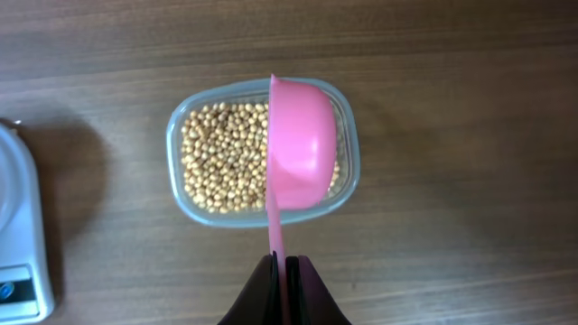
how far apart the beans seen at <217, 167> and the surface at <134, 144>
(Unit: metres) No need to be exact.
0.12 m

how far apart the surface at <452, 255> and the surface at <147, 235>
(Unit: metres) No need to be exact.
0.33 m

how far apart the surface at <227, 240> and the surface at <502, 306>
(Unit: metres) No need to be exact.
0.31 m

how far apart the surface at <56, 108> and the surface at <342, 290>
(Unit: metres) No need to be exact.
0.37 m

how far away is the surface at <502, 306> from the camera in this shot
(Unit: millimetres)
315 mm

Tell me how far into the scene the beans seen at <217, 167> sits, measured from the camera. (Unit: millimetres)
255 mm

